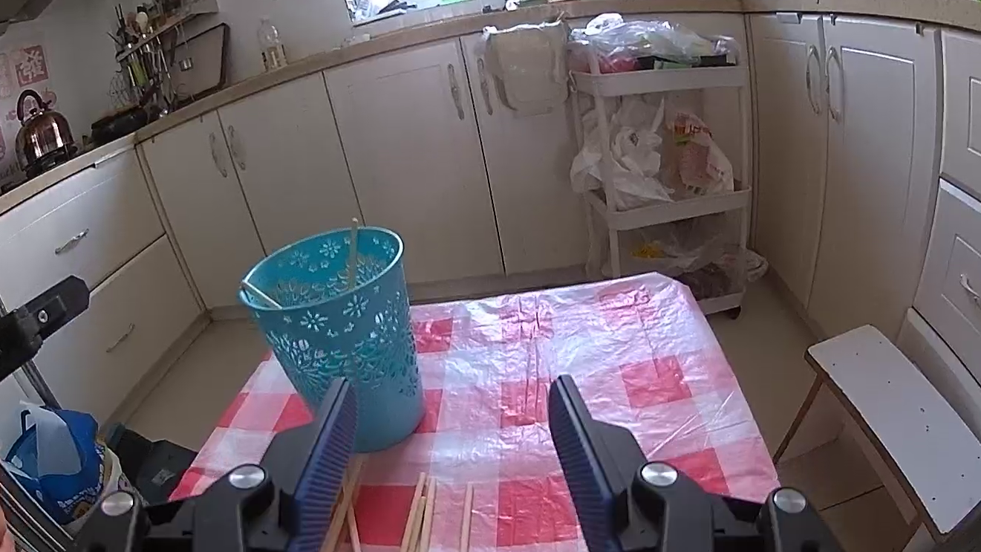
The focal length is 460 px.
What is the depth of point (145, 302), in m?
1.26
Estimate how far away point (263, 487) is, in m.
0.07
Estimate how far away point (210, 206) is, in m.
1.33
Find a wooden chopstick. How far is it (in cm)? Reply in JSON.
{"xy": [464, 535], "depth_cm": 27.9}
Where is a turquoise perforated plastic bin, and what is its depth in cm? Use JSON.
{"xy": [324, 334], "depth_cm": 29.7}
